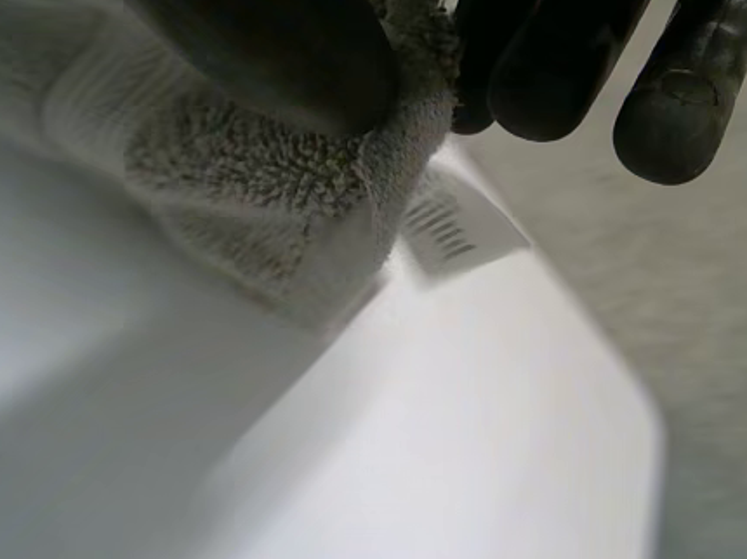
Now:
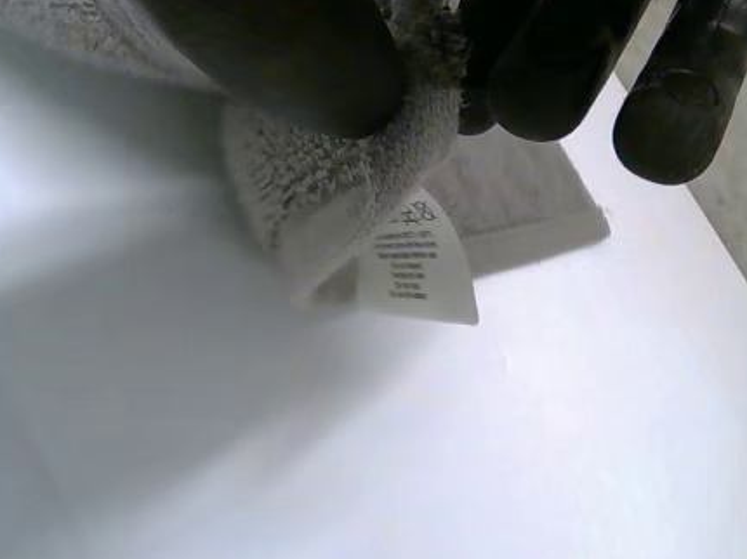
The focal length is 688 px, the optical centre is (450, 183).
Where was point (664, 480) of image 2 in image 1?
[479, 434]
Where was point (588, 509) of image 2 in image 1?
[413, 457]
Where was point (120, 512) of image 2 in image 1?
[49, 472]
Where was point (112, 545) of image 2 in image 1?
[46, 493]
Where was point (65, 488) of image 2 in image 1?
[7, 457]
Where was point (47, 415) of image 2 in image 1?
out of view
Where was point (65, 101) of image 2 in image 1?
out of view
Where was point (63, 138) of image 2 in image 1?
out of view
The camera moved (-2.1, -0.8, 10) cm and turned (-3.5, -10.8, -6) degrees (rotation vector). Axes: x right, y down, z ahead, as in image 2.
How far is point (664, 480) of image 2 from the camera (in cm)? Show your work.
Match in image 1: (479, 434)
Lens distortion: small
With the camera's turn undone = (479, 434) rotated by (3.5, 10.8, 6) degrees = (585, 401)
Disparity in x = 585 - 664 = -79 px
Pixels from centre = 585 - 450 = 135 px
Depth = (focal length × move right - pixels from centre × move ahead) / disparity = (688 × (-2.1) - 135 × 10) / (-79) = (-1444.8 - 1350) / (-79) = -2794.8 / (-79) = 35.4 cm
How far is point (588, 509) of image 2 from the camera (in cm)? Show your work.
Match in image 1: (413, 457)
Lens distortion: small
With the camera's turn undone = (413, 457) rotated by (3.5, 10.8, 6) degrees = (517, 412)
Disparity in y = 412 - 509 = -97 px
Pixels from centre = 412 - 183 = 229 px
Depth = (focal length × move down - pixels from centre × move ahead) / disparity = (688 × (-0.8) - 229 × 10) / (-97) = (-550.4 - 2290) / (-97) = -2840.4 / (-97) = 29.3 cm
